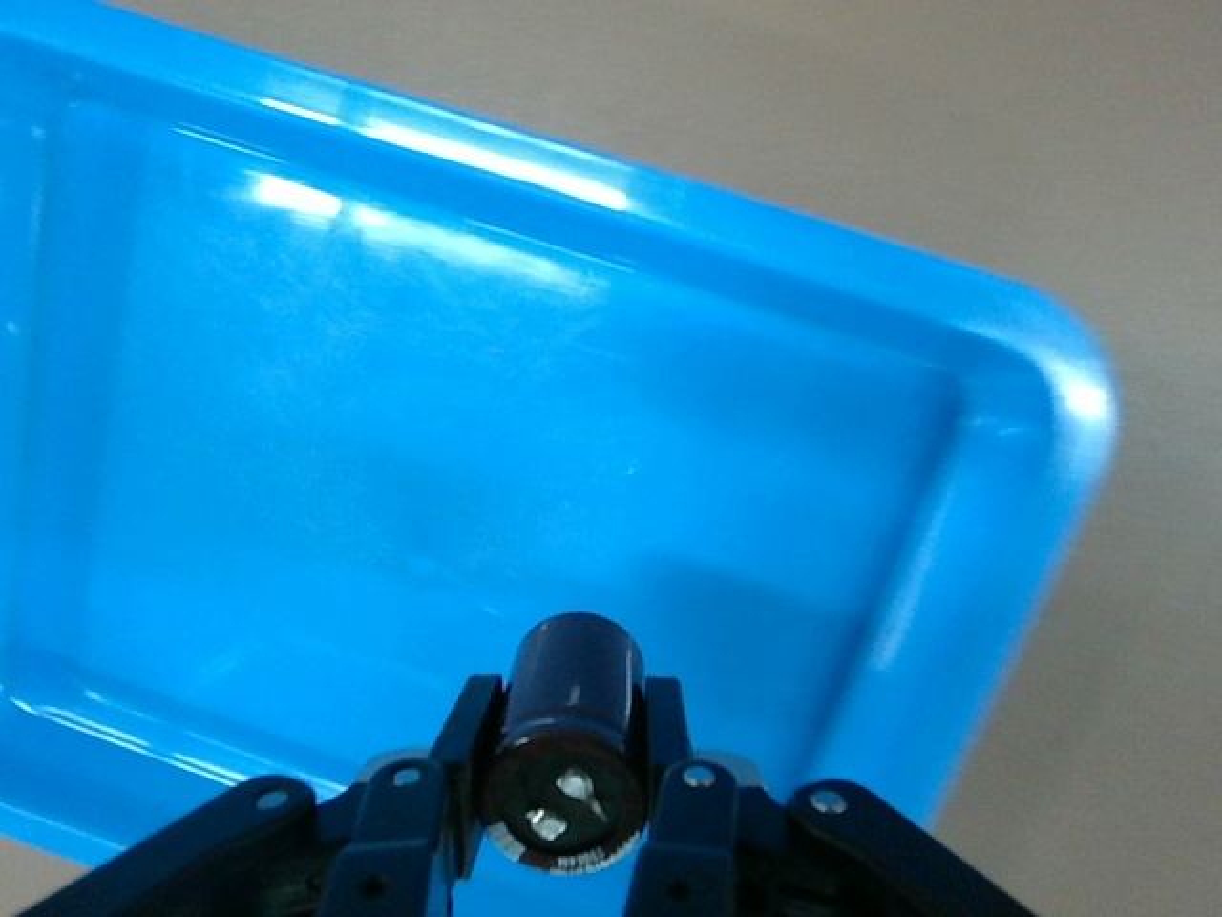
Looking at this picture, how long is the capacitor?
5.1 centimeters.
If I'm looking through this camera, how far away is the capacitor?
12.8 centimeters.
Tell me the distance from the viewpoint to the glossy blue plastic tray.
22.7 centimeters.
Before I pick it up, is the capacitor wider than 4 centimeters? Answer yes or no.
No.
